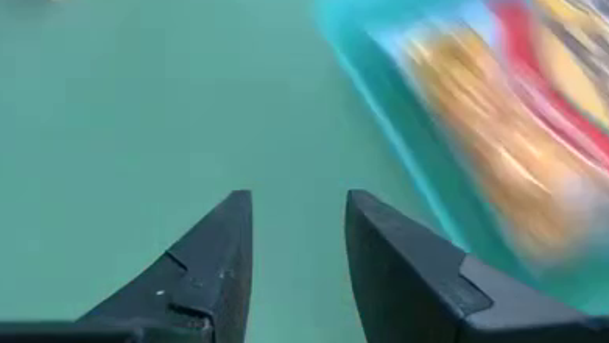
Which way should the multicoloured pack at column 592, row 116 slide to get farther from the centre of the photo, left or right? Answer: Right
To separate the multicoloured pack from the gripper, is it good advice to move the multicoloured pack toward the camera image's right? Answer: Yes
